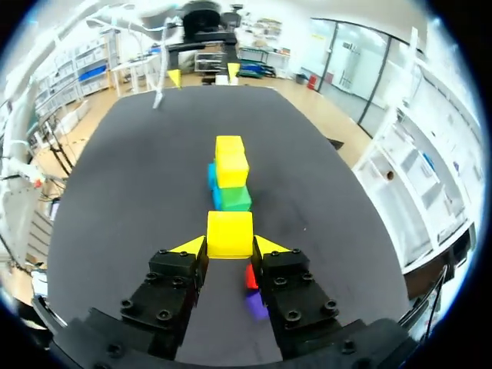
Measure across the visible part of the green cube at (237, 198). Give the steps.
True size ≈ 3.2 cm
Endpoints: (221, 200), (250, 198)
Size in the image = sqrt((250 - 221)^2 + (200 - 198)^2) = 29 px
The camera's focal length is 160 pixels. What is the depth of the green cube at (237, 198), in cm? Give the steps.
Depth = focal length * true size / size in the image = 160 * 3.2 / 29 = 17.7 cm
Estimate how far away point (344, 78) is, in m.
2.690
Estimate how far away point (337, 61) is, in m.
2.654
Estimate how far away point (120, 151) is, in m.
0.289
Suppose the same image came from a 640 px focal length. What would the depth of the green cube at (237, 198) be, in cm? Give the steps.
Depth = focal length * true size / size in the image = 640 * 3.2 / 29 = 70.6 cm
